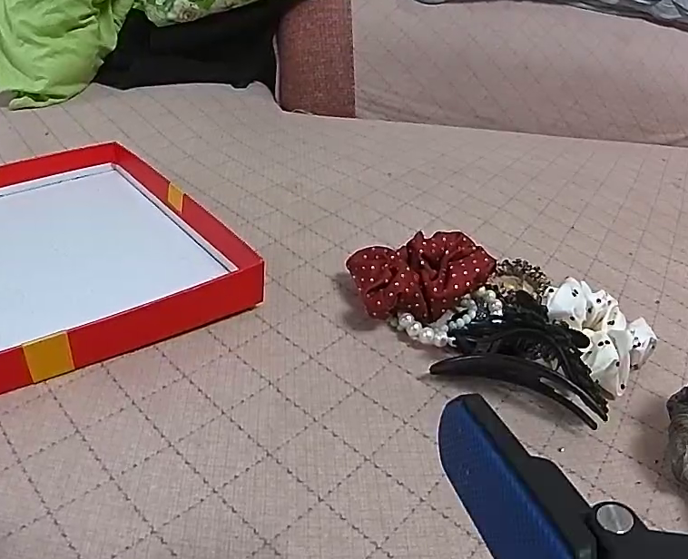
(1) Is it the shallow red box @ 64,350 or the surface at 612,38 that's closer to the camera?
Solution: the shallow red box @ 64,350
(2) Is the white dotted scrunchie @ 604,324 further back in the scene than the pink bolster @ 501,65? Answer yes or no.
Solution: no
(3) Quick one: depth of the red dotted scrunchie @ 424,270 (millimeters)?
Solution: 358 mm
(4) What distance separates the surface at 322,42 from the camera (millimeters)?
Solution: 706 mm
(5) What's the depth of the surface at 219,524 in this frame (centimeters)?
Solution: 22.1 cm
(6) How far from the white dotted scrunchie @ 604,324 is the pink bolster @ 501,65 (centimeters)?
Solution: 50.0 cm
